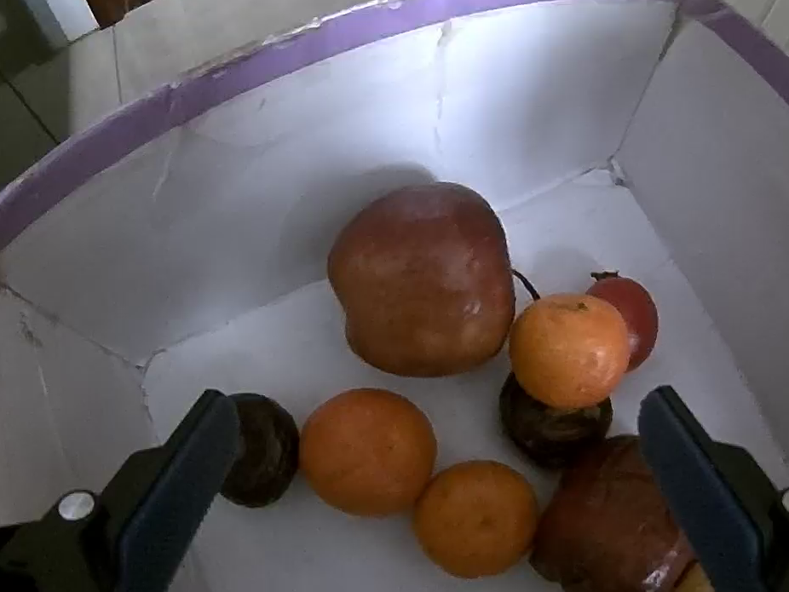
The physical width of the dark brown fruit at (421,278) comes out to 5.6 centimeters.
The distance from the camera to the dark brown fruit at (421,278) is 15.6 centimeters.
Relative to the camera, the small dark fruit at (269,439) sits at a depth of 16.9 centimeters.
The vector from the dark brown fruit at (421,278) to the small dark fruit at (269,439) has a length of 8.0 centimeters.
